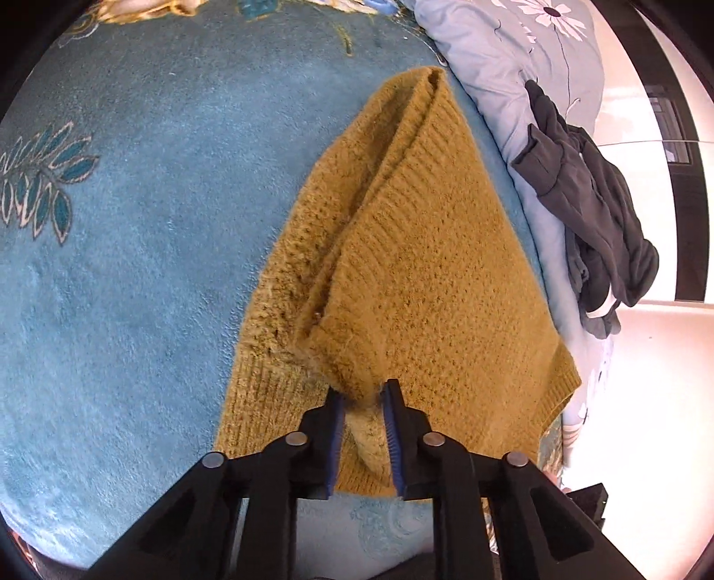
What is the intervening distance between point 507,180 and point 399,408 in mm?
330

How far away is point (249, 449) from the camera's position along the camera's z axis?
120 mm

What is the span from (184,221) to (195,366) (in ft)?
0.225

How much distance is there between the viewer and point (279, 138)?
12.9 centimetres

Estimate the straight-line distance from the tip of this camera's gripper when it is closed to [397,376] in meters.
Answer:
0.041

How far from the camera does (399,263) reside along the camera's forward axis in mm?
156

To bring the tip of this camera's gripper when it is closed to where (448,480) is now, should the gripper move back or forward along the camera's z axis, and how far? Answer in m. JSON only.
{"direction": "back", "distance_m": 0.071}

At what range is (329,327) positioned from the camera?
0.118 metres

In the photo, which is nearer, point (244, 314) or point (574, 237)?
point (244, 314)

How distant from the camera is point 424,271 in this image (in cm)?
17.0

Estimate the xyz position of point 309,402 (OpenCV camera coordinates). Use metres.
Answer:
(-0.027, 0.046, 0.134)

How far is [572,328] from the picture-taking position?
36.9 centimetres

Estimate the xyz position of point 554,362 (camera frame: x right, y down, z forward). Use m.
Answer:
(0.281, 0.072, 0.324)

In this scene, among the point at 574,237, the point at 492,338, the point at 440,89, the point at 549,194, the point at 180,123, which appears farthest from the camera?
the point at 574,237

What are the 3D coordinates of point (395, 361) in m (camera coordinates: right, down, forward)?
(0.021, 0.029, 0.163)

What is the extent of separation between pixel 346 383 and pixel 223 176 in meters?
0.119

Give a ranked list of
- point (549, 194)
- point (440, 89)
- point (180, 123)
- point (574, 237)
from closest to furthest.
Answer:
point (180, 123) → point (440, 89) → point (549, 194) → point (574, 237)

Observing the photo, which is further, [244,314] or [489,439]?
[489,439]

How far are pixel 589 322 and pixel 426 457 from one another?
0.510 meters

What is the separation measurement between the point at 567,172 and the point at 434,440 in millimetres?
354

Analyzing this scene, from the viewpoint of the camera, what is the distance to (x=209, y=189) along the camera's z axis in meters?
0.110

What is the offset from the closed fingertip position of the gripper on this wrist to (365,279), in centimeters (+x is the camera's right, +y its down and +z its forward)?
(0.2, -5.2, 0.9)

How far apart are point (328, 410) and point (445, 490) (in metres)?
0.054

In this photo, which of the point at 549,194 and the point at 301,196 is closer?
the point at 301,196

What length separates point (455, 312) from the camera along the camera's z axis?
19.2 cm

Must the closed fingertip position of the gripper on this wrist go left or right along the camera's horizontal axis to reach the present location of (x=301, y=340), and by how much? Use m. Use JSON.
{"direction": "left", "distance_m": 0.026}

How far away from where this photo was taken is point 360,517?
170mm
